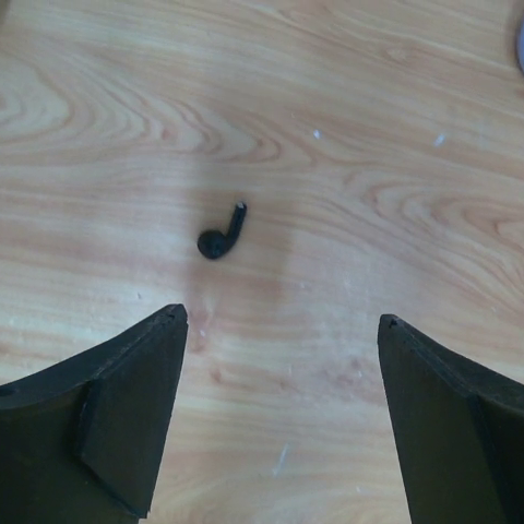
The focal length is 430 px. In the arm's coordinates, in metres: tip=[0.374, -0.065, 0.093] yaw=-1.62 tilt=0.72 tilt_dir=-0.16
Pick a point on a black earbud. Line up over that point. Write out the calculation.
Black earbud: pixel (214, 245)
Spot straight below the gripper: (265, 277)
Offset right in the image ≈ -0.027 m
Offset up in the image ≈ 0.018 m
Image right, in the arm's axes = (cos(yaw), sin(yaw)) = (cos(-1.62), sin(-1.62)) = (-0.049, -0.999)
Image up, in the arm's axes = (-sin(yaw), cos(yaw)) = (0.999, -0.049)
Move = offset right × image right + offset up × image up = -0.027 × (-0.049, -0.999) + 0.018 × (0.999, -0.049) = (0.019, 0.026) m
Target = tip + move = (0.374, -0.065) + (0.019, 0.026) = (0.393, -0.039) m
Length of the move = √(0.019² + 0.026²) = 0.032 m
Lined up already (within 0.02 m)? 0.032 ≥ 0.02, so no
